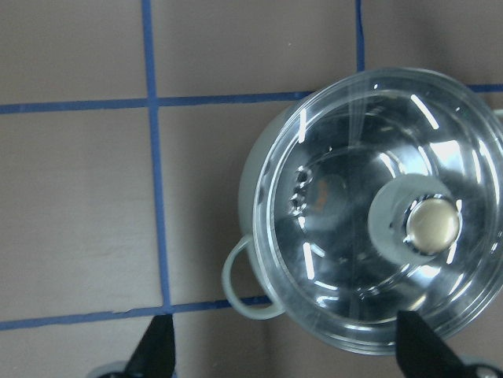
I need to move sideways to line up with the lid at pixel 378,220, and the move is 100 mm right.
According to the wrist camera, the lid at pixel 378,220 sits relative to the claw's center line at 13 mm up.
